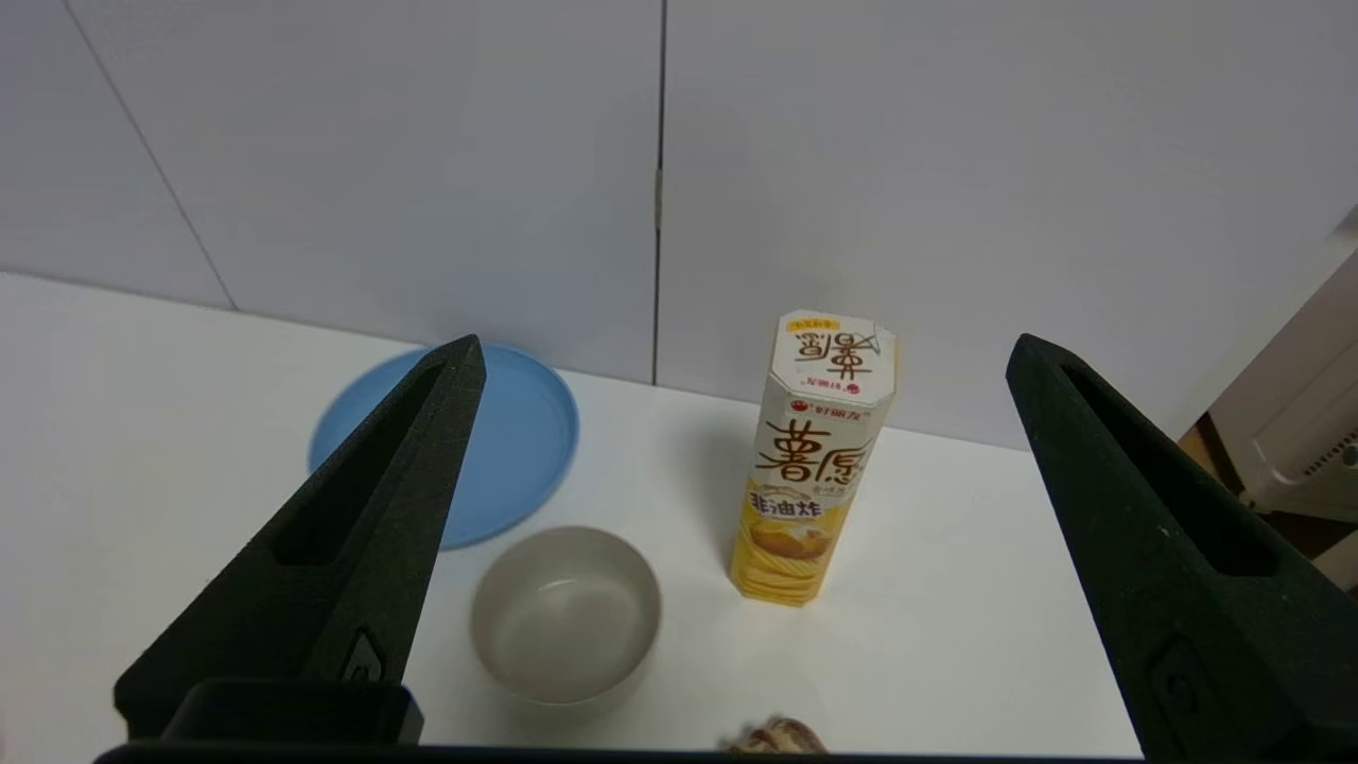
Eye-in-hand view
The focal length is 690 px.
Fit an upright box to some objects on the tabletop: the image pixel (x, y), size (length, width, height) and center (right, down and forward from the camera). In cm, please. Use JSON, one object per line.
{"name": "yellow snack box", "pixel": [830, 389], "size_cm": [5.7, 5.0, 22.2], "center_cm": [7.0, 6.6, 40.8]}
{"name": "white bowl", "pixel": [568, 617], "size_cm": [10.7, 9.8, 4.4], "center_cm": [-7.0, 15.1, 44.0]}

